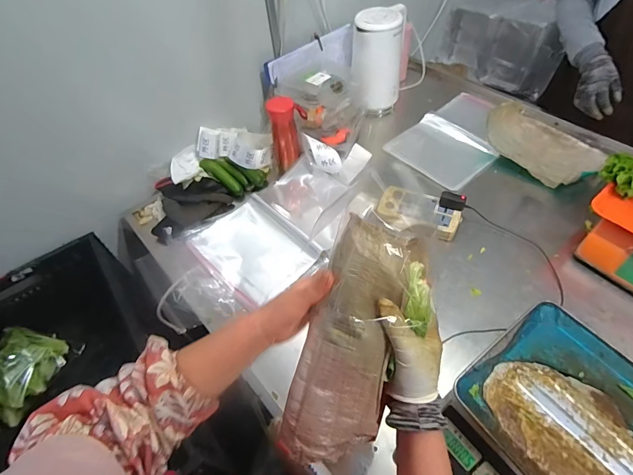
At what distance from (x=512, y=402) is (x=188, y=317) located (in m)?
0.58

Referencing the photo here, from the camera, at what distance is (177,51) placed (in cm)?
91.2

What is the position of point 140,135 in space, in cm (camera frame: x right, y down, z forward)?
(-53.8, -31.3, 111.7)

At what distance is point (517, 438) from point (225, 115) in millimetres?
1045

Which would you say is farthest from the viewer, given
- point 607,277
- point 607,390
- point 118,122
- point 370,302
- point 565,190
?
point 118,122

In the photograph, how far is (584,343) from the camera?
53.7cm

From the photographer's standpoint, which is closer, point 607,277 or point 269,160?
point 607,277

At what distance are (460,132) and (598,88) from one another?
0.31 m

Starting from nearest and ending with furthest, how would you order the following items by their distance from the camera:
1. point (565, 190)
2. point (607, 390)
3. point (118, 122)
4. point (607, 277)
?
point (607, 390) < point (607, 277) < point (565, 190) < point (118, 122)

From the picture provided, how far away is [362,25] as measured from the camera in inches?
36.56

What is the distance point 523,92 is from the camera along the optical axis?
1273mm

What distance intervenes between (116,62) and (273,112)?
0.45 meters

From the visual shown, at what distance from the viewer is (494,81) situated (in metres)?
1.31

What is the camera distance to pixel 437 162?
0.99 meters

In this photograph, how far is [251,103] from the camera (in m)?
1.07

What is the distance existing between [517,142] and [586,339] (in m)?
0.59

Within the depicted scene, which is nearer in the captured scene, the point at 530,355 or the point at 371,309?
the point at 371,309

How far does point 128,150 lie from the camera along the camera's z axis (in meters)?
1.11

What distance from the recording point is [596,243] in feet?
2.32

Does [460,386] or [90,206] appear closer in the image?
[460,386]

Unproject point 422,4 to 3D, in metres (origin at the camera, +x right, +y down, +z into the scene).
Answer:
(0.360, -0.790, 1.217)

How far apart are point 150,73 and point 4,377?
0.81m

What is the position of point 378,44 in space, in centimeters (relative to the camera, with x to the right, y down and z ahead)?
(16.7, -51.3, 95.9)
